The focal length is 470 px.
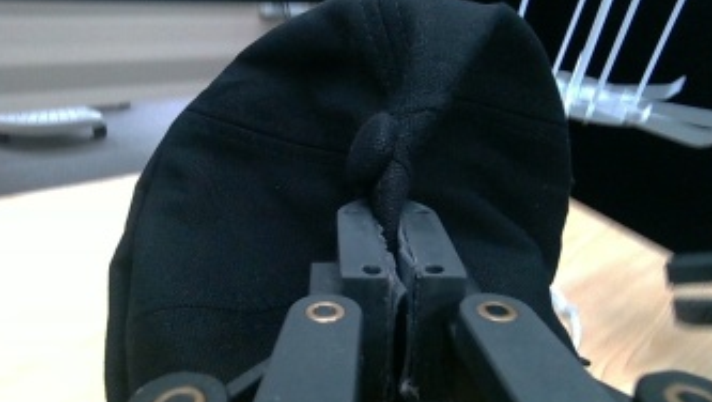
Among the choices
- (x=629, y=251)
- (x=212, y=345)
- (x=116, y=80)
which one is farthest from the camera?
(x=116, y=80)

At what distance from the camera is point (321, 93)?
148 mm

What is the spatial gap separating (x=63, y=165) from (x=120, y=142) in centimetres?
26.0

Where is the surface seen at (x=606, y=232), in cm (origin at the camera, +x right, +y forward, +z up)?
(30.6, 58.1, -3.8)

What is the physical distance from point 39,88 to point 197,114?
4.450 ft

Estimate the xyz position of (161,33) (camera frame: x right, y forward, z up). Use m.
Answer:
(-0.568, 1.335, 0.490)

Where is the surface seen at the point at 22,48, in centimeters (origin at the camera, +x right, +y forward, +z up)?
(-85.0, 114.3, 39.0)

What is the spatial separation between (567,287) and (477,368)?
454mm

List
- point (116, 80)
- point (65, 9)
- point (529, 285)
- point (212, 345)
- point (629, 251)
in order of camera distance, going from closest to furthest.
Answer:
point (212, 345) → point (529, 285) → point (629, 251) → point (65, 9) → point (116, 80)

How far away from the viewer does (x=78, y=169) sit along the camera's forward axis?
155.5 centimetres

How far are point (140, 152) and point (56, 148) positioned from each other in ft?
0.958

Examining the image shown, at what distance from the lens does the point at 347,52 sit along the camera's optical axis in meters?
0.143

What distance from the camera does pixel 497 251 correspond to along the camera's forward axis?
15.1 centimetres

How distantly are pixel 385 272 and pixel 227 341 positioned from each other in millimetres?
62

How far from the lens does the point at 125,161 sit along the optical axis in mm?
1653

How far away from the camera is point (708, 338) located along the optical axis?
43.5cm

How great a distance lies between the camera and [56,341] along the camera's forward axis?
324 millimetres

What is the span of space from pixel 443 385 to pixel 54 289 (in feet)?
1.261

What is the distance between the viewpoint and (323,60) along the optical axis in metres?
0.146

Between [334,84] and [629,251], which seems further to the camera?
[629,251]

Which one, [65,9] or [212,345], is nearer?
[212,345]

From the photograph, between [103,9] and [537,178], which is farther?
[103,9]

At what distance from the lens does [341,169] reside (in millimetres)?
146
